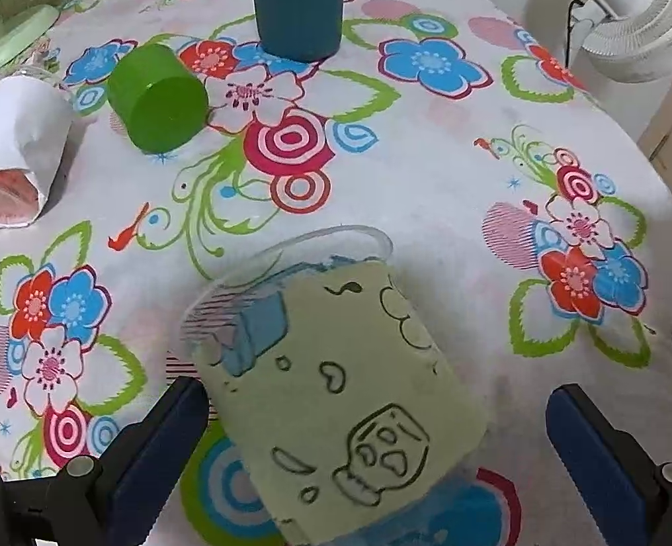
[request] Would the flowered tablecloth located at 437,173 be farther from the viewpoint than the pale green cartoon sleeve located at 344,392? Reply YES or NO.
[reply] YES
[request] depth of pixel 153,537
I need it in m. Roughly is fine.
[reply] Approximately 0.12m.
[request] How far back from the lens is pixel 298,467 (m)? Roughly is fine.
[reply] Roughly 0.08m from the viewpoint.
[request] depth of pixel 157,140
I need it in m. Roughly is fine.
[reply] Looks like 0.20m.
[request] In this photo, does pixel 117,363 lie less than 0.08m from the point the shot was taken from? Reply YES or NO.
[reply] NO
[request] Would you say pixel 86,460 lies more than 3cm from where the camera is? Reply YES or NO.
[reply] YES
